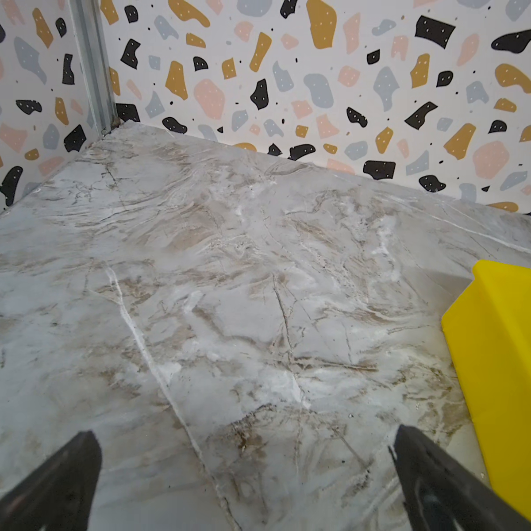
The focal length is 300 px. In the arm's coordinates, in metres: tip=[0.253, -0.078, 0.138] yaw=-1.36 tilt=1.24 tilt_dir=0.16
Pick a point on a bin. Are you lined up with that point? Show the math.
Bin: at (518, 367)
Spot straight below the gripper: (213, 522)
Gap right in the image ≈ 0.207 m
Gap up in the image ≈ 0.074 m
Image right, in the arm's axes = (cos(yaw), sin(yaw)) = (cos(-1.36), sin(-1.36)) = (0.209, -0.978)
Image up, in the arm's axes = (-sin(yaw), cos(yaw)) = (0.978, 0.209)
Move = gap right × image right + gap up × image up = 0.207 × (0.209, -0.978) + 0.074 × (0.978, 0.209) = (0.116, -0.187) m
Target = tip + move = (0.253, -0.078) + (0.116, -0.187) = (0.369, -0.265) m
Length of the move = √(0.116² + (-0.187)²) = 0.220 m
Lined up (within 0.02 m)? 0.220 ≥ 0.02, so no
